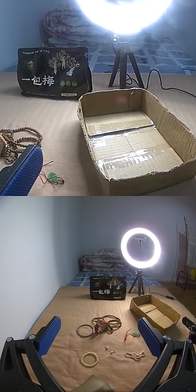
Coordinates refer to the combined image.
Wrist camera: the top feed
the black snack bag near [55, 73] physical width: 15.2 centimeters
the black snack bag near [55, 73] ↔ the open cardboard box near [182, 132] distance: 39.2 centimeters
